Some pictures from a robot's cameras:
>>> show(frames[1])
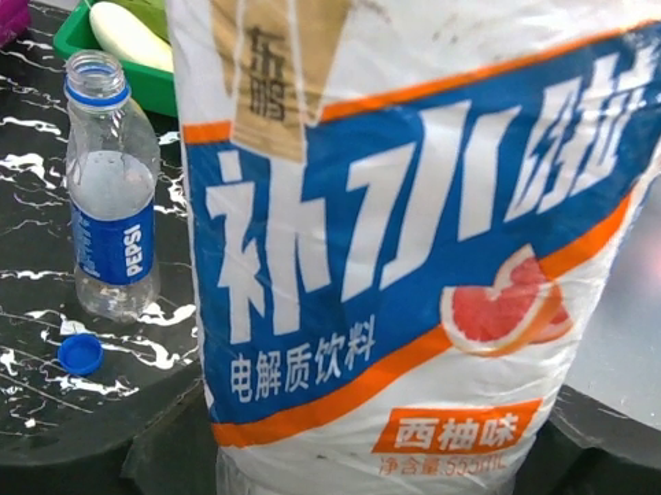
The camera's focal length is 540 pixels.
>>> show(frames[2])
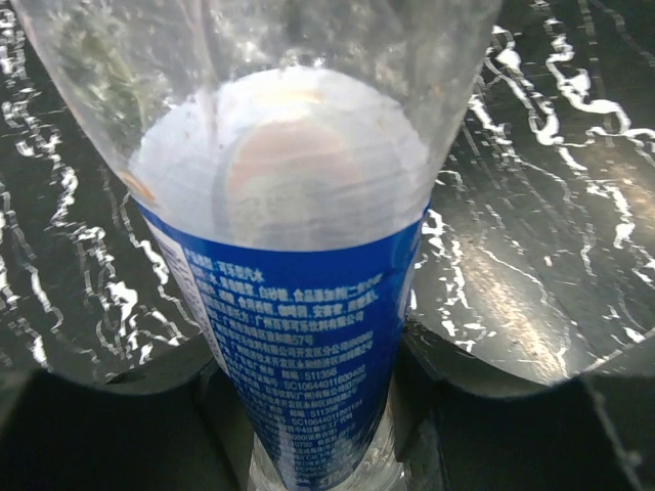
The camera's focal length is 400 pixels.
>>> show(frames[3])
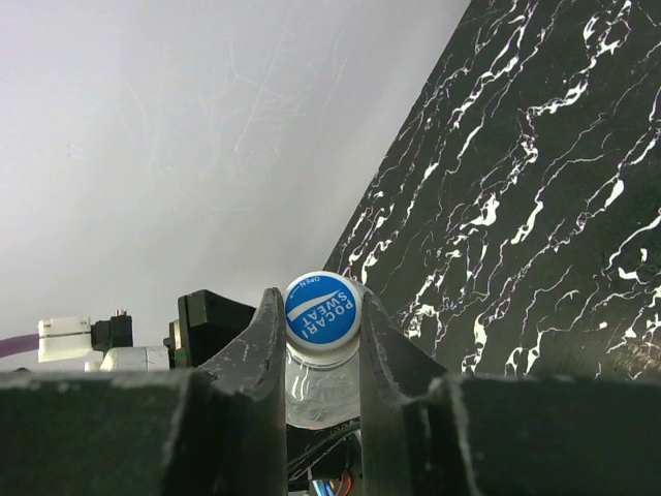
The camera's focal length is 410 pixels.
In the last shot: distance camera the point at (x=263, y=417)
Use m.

0.072 metres.

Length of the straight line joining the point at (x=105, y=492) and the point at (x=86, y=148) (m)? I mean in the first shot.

0.288 metres.

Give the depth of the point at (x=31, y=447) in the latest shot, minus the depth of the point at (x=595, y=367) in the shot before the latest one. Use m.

-0.295 metres.

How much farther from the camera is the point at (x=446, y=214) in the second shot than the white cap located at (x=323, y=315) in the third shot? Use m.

0.219 metres.

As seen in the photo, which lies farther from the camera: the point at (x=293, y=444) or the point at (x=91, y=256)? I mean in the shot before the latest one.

The point at (x=91, y=256).

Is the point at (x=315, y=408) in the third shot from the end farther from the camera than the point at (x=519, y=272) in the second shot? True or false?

False.

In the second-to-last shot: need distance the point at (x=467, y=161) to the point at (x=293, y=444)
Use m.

0.319 metres.

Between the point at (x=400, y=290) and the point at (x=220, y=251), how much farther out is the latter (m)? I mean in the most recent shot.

0.126 metres.

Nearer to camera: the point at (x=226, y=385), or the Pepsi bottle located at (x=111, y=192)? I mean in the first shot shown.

The point at (x=226, y=385).

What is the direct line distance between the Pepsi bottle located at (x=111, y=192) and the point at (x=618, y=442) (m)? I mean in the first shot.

0.323 metres.

